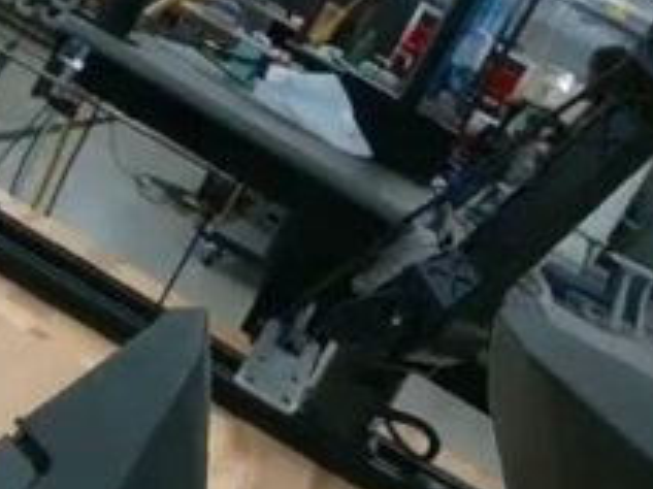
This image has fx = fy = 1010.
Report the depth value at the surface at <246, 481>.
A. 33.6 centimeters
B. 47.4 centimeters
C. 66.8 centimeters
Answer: C
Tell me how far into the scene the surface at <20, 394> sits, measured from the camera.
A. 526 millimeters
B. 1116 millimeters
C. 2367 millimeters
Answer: A
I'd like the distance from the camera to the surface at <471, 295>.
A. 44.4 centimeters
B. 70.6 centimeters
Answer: B
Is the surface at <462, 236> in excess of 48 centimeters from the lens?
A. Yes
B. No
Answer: A
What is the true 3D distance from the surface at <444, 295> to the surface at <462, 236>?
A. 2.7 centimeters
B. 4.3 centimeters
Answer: B
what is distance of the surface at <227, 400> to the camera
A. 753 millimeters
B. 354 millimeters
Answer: A
